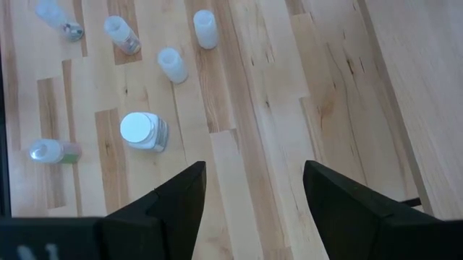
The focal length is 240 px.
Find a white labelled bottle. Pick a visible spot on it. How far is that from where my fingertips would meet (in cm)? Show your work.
Where the fingertips would meet: pixel (257, 171), depth ≈ 10.9 cm
White labelled bottle: pixel (124, 38), depth ≈ 35.1 cm
Forward = object depth − fingertip depth = 35.1 − 10.9 = 24.2 cm
Right of the fingertips ≈ -17.6 cm
Down from the fingertips ≈ -15.9 cm
Distance = √(forward² + right² + down²) = √(24.2² + (-17.6)² + (-15.9)²) = 33.9 cm
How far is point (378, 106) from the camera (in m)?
0.385
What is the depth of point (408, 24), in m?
0.248
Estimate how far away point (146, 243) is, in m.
0.050
